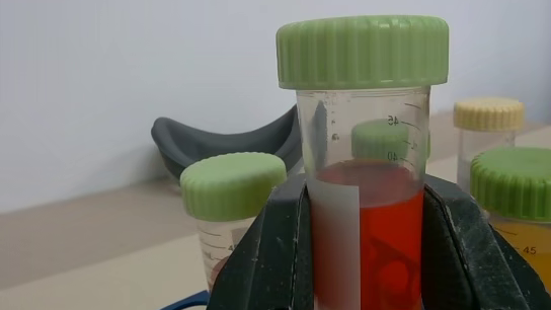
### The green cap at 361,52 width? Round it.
around 0.01 m

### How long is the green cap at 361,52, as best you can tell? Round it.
around 0.03 m

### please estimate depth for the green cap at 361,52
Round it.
around 0.06 m

